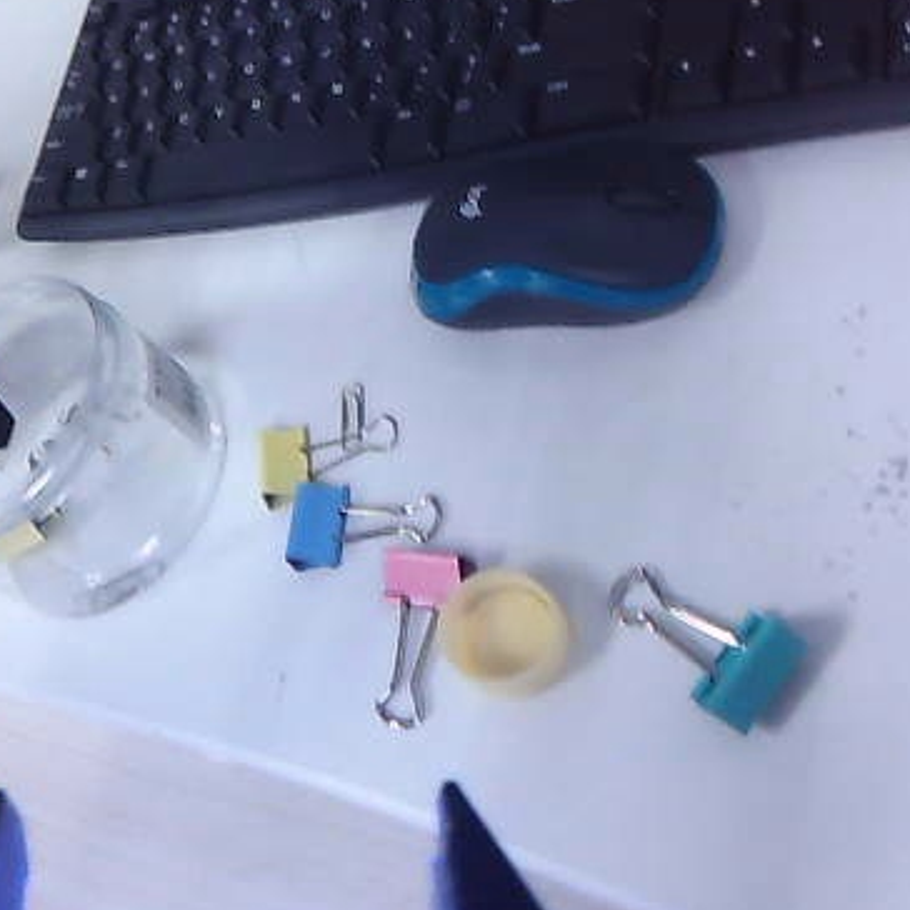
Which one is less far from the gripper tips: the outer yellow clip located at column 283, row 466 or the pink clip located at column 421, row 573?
The pink clip
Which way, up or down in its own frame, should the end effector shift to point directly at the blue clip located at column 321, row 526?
Down
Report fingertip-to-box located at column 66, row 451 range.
Approximately 0.265 m
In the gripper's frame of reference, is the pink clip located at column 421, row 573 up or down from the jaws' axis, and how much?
0.138 m down
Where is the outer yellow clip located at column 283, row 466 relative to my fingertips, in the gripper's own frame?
0.015 m left, then 0.142 m down, then 0.235 m forward
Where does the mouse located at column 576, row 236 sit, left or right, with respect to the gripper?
Right
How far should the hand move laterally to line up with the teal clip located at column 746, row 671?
0.099 m right
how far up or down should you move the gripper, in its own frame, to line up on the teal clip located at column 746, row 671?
0.116 m down
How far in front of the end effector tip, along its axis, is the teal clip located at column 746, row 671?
Approximately 0.125 m
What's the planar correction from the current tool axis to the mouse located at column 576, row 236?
0.072 m right, then 0.060 m down
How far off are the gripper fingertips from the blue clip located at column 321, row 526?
Approximately 0.255 m
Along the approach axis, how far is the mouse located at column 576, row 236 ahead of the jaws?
Approximately 0.238 m
